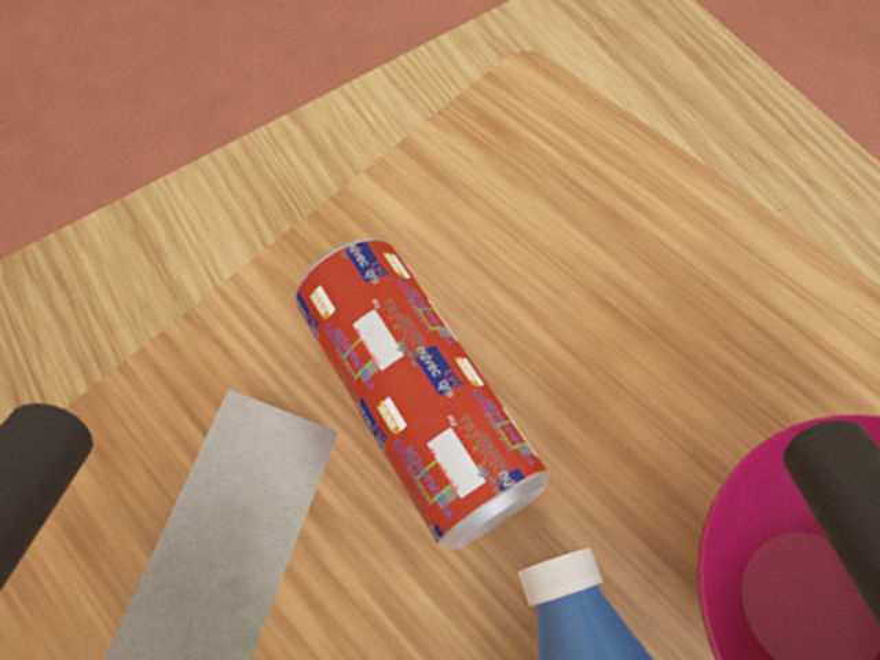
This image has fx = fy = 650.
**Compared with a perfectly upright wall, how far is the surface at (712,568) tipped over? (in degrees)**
33°

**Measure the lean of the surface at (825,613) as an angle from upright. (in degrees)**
90°

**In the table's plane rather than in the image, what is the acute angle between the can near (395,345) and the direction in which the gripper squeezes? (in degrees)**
57°

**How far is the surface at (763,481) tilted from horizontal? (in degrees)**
59°

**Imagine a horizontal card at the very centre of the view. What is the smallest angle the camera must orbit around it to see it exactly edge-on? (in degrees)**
67°

